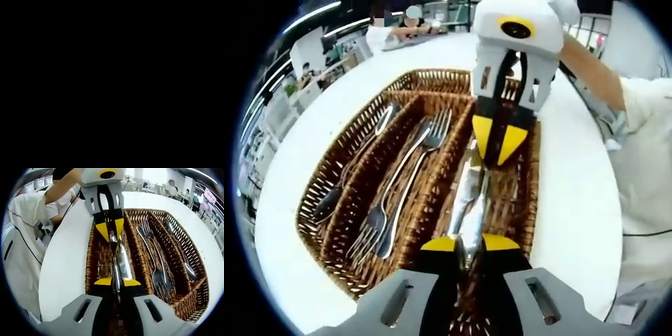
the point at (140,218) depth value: 8.9in
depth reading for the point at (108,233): 6.2in
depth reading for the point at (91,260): 4.5in
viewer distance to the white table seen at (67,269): 5.8in
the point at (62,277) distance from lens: 5.3in
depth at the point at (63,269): 5.8in
